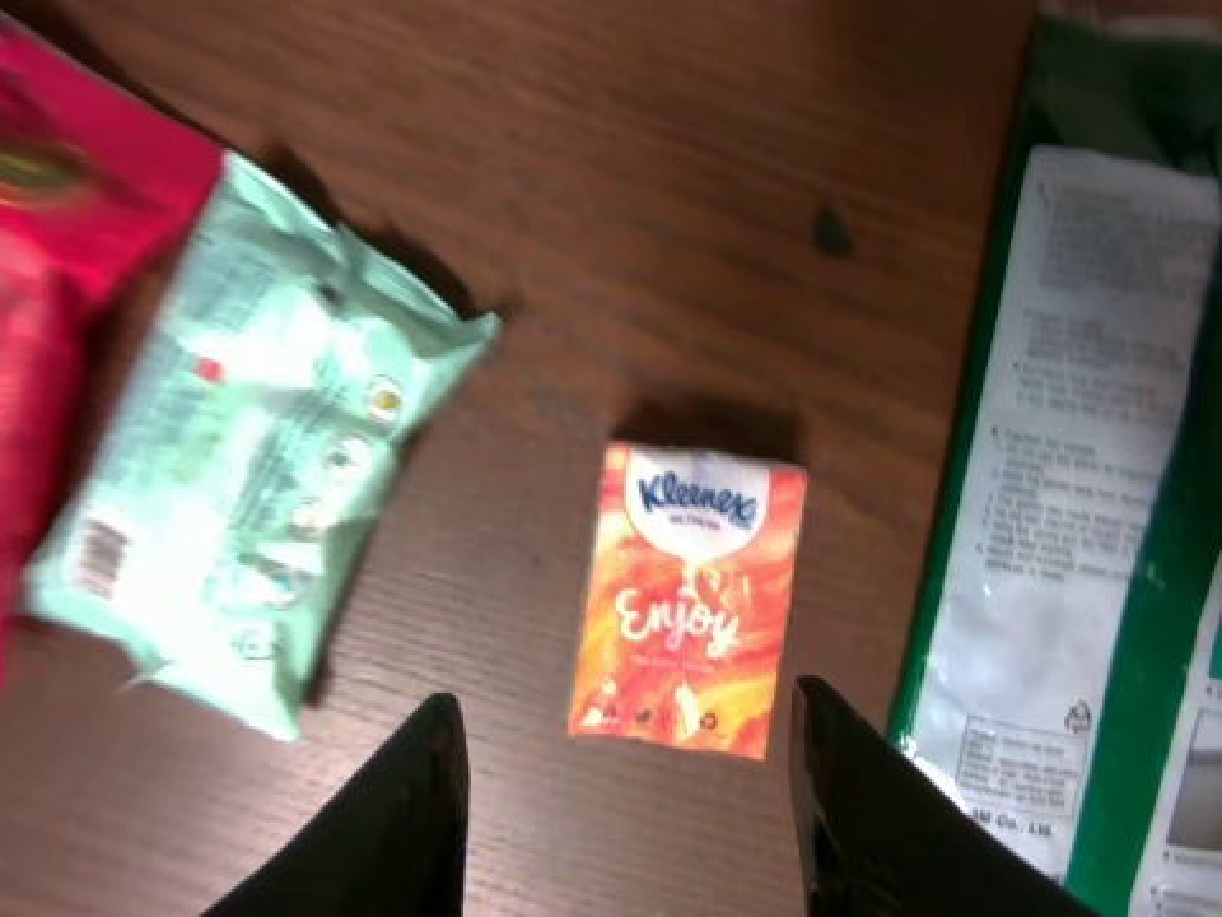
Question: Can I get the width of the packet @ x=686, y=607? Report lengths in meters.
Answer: Roughly 0.050 m.

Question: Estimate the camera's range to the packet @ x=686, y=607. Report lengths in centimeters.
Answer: Roughly 20.2 cm.

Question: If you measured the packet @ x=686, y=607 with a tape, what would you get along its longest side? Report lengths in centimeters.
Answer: Roughly 7.3 cm.

